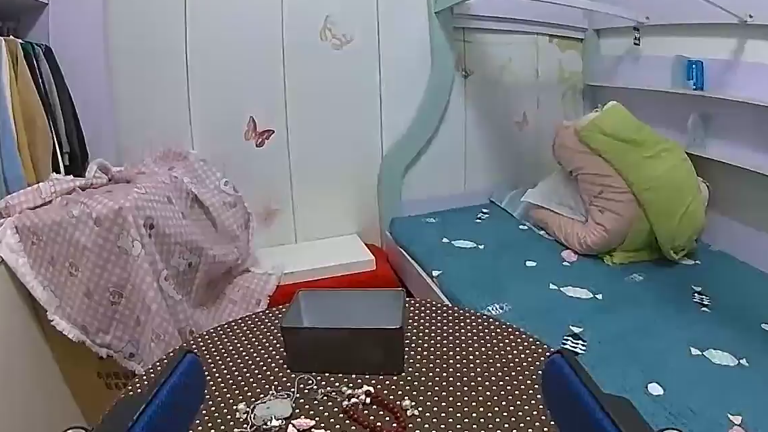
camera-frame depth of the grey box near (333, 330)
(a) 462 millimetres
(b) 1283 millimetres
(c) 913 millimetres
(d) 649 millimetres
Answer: (a)
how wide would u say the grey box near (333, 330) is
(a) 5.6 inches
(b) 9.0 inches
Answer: (a)
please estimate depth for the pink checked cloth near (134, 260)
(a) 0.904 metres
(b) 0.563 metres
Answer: (a)
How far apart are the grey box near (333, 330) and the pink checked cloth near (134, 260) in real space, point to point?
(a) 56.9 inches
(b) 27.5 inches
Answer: (b)
